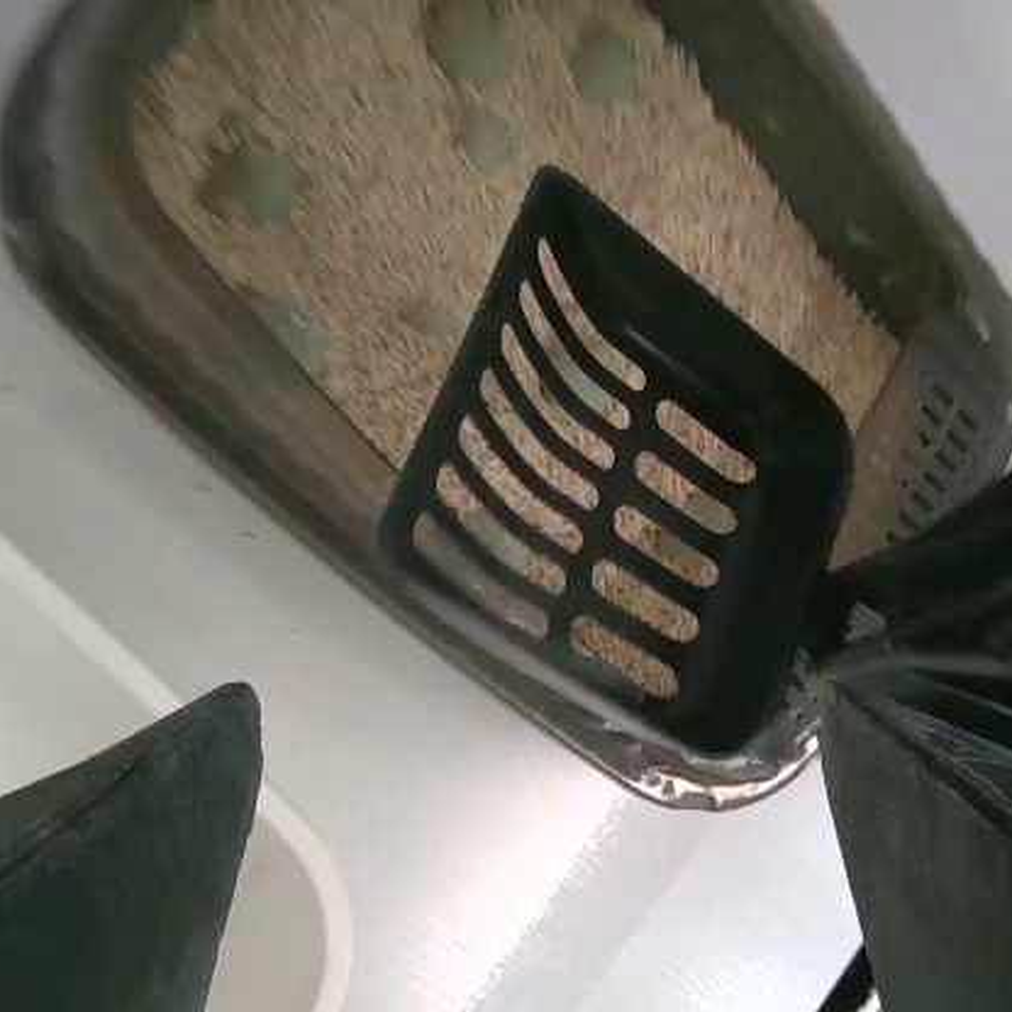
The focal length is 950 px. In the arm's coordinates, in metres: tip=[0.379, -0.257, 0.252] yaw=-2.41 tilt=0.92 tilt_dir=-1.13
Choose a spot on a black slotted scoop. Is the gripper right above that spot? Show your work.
Black slotted scoop: pixel (618, 501)
Going straight down, the gripper lands at: (335, 632)
Offset right in the image ≈ 0.047 m
Offset up in the image ≈ 0.039 m
Image right, in the arm's axes = (cos(yaw), sin(yaw)) = (cos(-2.41), sin(-2.41)) = (-0.744, -0.668)
Image up, in the arm's axes = (-sin(yaw), cos(yaw)) = (0.668, -0.744)
Move = offset right × image right + offset up × image up = 0.047 × (-0.744, -0.668) + 0.039 × (0.668, -0.744) = (-0.009, -0.060) m
Target = tip + move = (0.379, -0.257) + (-0.009, -0.060) = (0.370, -0.317) m
Length of the move = √((-0.009)² + (-0.060)²) = 0.061 m
Lined up (within 0.02 m)? 0.061 ≥ 0.02, so no
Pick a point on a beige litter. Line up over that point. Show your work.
Beige litter: pixel (379, 257)
Going straight down, the gripper lands at: (335, 632)
Offset right in the image ≈ 0.012 m
Offset up in the image ≈ 0.137 m
Image right, in the arm's axes = (cos(yaw), sin(yaw)) = (cos(-2.41), sin(-2.41)) = (-0.744, -0.668)
Image up, in the arm's axes = (-sin(yaw), cos(yaw)) = (0.668, -0.744)
Move = offset right × image right + offset up × image up = 0.012 × (-0.744, -0.668) + 0.137 × (0.668, -0.744) = (0.083, -0.110) m
Target = tip + move = (0.379, -0.257) + (0.083, -0.110) = (0.462, -0.367) m
Length of the move = √(0.083² + (-0.110)²) = 0.138 m
Lined up before moving (within 0.02 m)? 0.138 ≥ 0.02, so no
